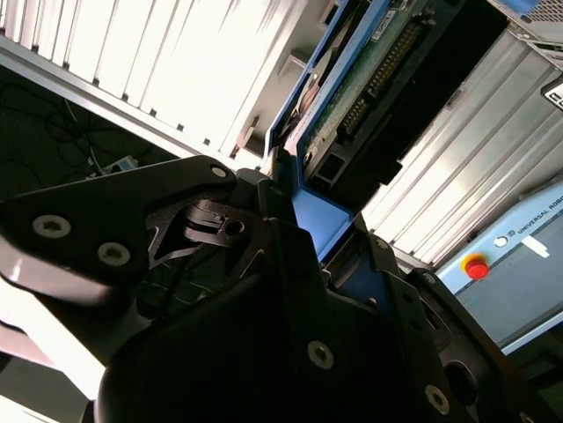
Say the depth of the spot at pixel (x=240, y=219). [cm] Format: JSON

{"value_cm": 11.2}

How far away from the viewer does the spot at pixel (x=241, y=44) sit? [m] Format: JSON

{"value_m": 0.416}

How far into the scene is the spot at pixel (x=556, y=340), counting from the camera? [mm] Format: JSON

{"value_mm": 1754}

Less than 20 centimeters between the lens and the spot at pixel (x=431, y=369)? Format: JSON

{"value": true}

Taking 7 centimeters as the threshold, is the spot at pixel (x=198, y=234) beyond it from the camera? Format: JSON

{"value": true}

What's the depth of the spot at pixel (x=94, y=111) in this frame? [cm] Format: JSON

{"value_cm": 46.5}

